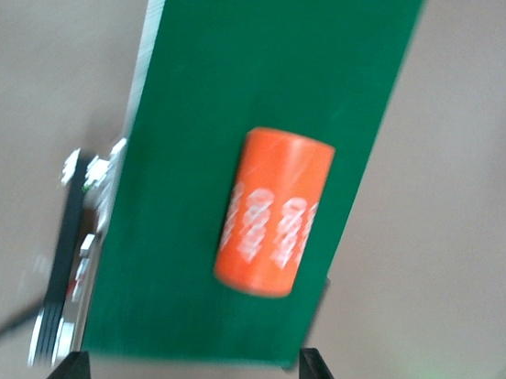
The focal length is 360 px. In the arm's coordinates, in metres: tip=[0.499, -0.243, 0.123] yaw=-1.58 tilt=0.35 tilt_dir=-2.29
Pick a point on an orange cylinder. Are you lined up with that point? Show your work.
Orange cylinder: pixel (284, 167)
Spot straight below the gripper: (176, 296)
Offset right in the image ≈ 0.059 m
Offset up in the image ≈ 0.080 m
Image right, in the arm's axes = (cos(yaw), sin(yaw)) = (cos(-1.58), sin(-1.58)) = (-0.009, -1.000)
Image up, in the arm's axes = (-sin(yaw), cos(yaw)) = (1.000, -0.009)
Move = offset right × image right + offset up × image up = 0.059 × (-0.009, -1.000) + 0.080 × (1.000, -0.009) = (0.079, -0.060) m
Goal = tip + move = (0.499, -0.243) + (0.079, -0.060) = (0.578, -0.303) m
Length of the move = √(0.079² + (-0.060)²) = 0.099 m
Lined up (within 0.02 m)? 0.099 ≥ 0.02, so no
